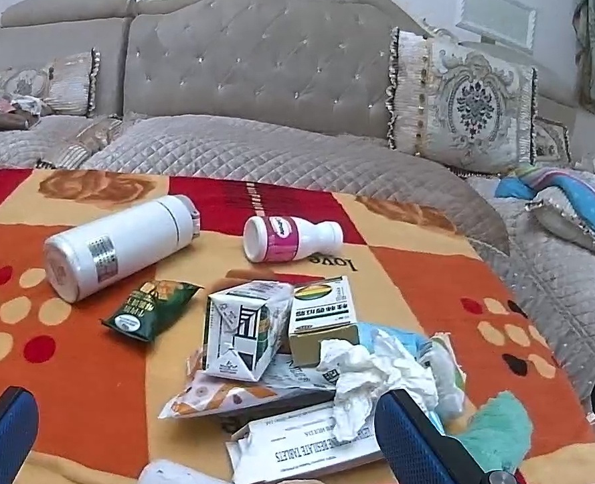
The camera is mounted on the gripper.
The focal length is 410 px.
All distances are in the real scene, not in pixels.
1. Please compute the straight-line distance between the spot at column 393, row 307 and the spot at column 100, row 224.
30.3 centimeters
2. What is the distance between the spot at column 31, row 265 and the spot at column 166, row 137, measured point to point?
91.5 centimeters
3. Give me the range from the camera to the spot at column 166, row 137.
121.0 centimeters
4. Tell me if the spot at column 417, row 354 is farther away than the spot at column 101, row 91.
no
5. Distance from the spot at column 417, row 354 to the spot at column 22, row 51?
204.6 centimeters
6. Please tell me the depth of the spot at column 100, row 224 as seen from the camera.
34.9 centimeters
